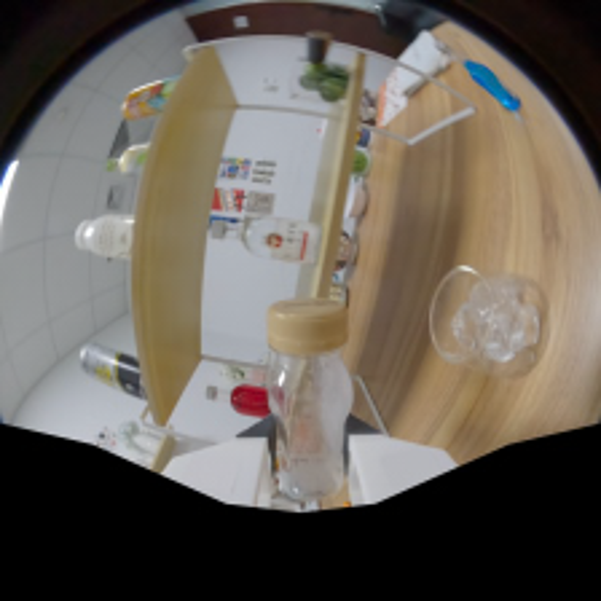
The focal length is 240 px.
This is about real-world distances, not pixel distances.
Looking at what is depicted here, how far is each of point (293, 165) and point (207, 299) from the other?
1.43m

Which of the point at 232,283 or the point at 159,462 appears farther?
the point at 232,283

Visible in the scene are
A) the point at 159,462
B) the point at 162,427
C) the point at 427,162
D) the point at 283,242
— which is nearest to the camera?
the point at 283,242

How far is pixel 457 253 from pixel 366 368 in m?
0.29

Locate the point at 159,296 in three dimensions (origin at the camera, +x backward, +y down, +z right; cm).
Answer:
(-22.2, -0.6, -15.3)

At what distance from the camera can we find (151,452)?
72.1cm

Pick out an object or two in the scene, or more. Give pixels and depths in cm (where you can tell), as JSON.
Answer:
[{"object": "white-labelled bottle", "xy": [269, 240], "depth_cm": 18.8}, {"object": "clear glass", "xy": [489, 320]}, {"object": "clear bottle", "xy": [309, 409]}, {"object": "wooden counter", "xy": [444, 175], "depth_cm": 23.8}]

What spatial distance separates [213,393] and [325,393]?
0.21m

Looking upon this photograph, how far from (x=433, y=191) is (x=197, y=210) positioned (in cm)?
33.2

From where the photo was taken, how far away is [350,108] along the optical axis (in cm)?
14.3

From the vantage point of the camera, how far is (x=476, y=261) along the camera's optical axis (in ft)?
0.62

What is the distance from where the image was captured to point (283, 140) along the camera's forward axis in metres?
1.69

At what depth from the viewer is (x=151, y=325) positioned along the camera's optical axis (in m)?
0.21

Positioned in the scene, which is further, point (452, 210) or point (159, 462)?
point (159, 462)

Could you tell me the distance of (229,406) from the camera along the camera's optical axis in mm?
1269

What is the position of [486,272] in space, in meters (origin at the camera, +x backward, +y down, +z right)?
(-0.171, -0.029, 0.180)

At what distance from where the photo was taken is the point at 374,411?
0.35 meters

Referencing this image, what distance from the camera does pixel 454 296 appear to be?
0.15m
